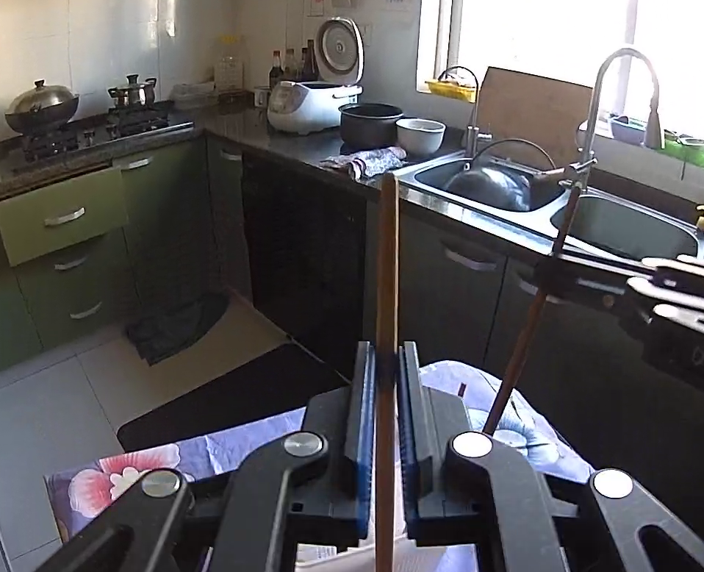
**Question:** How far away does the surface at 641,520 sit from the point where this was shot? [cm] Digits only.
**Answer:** 5.5

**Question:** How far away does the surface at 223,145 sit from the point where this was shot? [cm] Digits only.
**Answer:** 156.1

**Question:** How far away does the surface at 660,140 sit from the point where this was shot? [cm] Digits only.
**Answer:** 80.0

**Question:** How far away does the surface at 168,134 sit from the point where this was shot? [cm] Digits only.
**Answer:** 153.6

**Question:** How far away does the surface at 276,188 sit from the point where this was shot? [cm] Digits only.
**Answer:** 140.0

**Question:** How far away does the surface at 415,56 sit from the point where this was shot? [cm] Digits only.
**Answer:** 148.8

